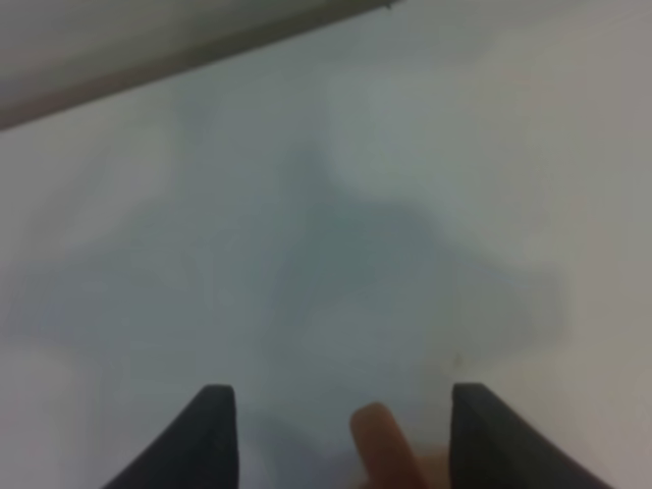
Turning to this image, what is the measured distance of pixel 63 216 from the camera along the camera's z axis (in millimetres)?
215

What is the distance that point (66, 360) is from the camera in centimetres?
20.4

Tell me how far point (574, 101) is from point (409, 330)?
3.78 inches

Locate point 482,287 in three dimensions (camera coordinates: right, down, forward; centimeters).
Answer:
(5.0, 1.5, 19.6)

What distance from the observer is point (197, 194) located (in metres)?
0.211

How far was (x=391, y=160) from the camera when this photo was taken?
0.208 m

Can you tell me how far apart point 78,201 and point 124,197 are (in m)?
0.016

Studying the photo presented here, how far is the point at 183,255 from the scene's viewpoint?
0.678ft

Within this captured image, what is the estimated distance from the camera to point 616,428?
0.606 ft

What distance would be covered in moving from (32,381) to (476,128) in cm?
16.9

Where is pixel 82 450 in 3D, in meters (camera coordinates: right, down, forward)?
(-0.076, 0.066, 0.196)

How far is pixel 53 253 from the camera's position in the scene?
0.699 ft

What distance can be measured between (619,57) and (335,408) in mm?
151

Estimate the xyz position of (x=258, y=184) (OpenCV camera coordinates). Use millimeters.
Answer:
(-22, -19, 209)

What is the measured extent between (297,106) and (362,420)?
0.351 feet

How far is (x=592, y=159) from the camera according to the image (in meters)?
0.204

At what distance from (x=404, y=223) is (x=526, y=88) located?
6.4 cm

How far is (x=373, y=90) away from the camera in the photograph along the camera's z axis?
0.709ft
